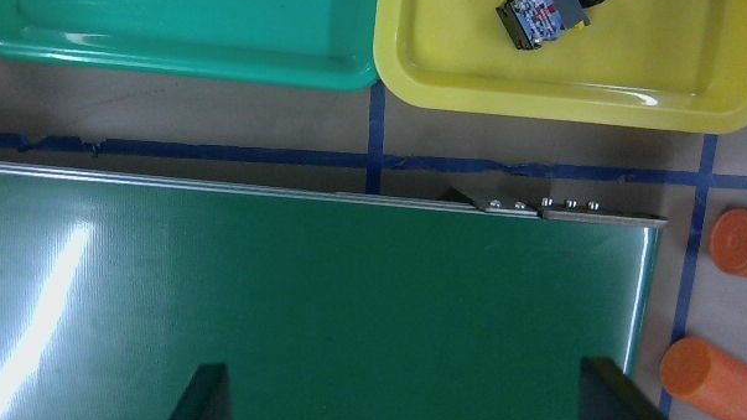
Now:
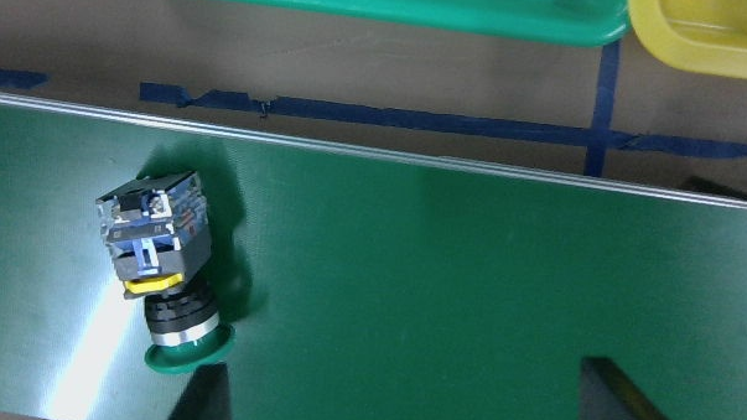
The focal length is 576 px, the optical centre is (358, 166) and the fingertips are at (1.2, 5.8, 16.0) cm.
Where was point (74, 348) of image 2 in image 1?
out of view
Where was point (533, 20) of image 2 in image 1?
[304, 73]
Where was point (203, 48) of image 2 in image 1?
[37, 102]
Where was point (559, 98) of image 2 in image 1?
[340, 131]
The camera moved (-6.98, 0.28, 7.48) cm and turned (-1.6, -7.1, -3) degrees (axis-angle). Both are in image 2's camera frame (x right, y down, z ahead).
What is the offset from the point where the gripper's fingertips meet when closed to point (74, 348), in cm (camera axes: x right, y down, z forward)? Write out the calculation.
Match in image 1: out of view, so can't triangulate
Estimated depth ≈ 26.8 cm
Right of the camera = (x - centre x) · depth / focal length = (74 - 358) · 26.8 / 576 = -13.2 cm
Down from the camera = (y - centre y) · depth / focal length = (348 - 166) · 26.8 / 576 = 8.5 cm
Offset = (right, down, depth) - fingertips = (-13.2, 8.5, 26.8) - (1.2, 5.8, 16.0) = (-14.4, 2.7, 10.8) cm
Between the fingers? no
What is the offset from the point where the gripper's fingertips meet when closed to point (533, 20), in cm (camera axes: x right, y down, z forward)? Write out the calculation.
Match in image 1: (304, 73)
Lens distortion: small
With the camera's turn undone = (304, 73) rotated by (1.6, 7.1, 3) degrees = (381, 56)
Shift in x = 381 - 533 = -152 px
Pixels from centre = 381 - 358 = 23 px
Depth = (focal length · move right - pixels from centre · move ahead) / shift = (576 · (-6.98) - 23 · 7.48) / (-152) = (-4020.48 - 172.04) / (-152) = -4192.52 / (-152) = 27.6 cm
Right of the camera = (x - centre x) · depth / focal length = (533 - 358) · 27.6 / 576 = 8.4 cm
Down from the camera = (y - centre y) · depth / focal length = (20 - 166) · 27.6 / 576 = -7.0 cm
Offset = (right, down, depth) - fingertips = (8.4, -7.0, 27.6) - (1.2, 5.8, 16.0) = (7.2, -12.8, 11.6) cm
Between the fingers? no
